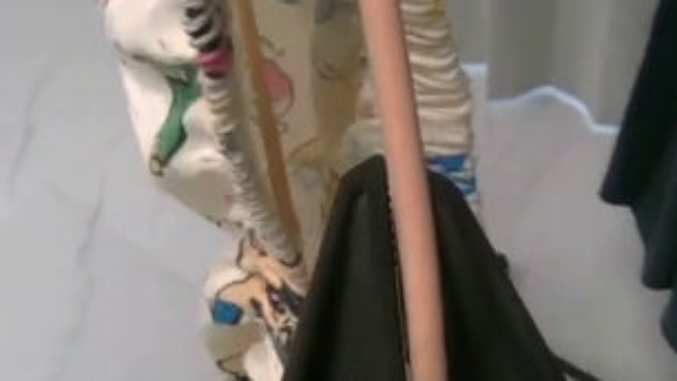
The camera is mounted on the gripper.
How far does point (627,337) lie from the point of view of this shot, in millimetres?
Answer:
1169 millimetres
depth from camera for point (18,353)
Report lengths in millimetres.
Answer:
1325 millimetres
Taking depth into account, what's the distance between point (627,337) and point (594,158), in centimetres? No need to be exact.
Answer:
42 centimetres
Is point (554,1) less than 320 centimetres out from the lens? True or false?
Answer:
True
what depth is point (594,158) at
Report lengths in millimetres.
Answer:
1448 millimetres
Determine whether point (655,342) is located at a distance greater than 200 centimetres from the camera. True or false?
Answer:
False
